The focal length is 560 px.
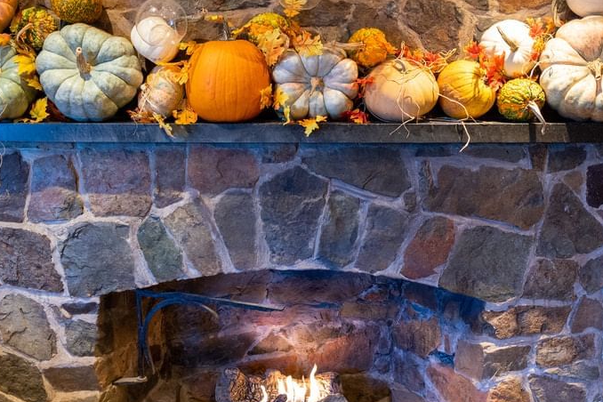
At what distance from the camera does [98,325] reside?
2.54 m

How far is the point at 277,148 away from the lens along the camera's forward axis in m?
2.33

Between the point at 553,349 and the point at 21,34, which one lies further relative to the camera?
the point at 553,349

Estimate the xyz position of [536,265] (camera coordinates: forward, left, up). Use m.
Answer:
(2.50, -1.01, -0.27)

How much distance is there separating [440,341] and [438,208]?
2.51 ft

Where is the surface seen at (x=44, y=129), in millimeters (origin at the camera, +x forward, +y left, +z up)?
(2156, 1008, 282)

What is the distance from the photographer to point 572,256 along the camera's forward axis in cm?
253

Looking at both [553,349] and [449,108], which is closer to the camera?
[449,108]

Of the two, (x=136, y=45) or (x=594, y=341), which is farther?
(x=594, y=341)

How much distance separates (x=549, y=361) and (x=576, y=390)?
0.19 meters

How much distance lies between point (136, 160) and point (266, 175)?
551 mm

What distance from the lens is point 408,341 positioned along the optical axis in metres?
3.03

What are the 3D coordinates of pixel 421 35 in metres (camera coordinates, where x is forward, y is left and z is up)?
(2.47, -0.53, 0.74)

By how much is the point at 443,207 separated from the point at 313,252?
583 millimetres

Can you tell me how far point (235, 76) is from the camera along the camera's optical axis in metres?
2.09

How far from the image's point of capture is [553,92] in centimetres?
216

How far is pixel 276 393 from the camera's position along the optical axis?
288 cm

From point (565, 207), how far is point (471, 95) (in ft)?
2.37

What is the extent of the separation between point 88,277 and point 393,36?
67.6 inches

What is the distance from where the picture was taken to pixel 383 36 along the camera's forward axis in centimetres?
230

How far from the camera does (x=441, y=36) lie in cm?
247
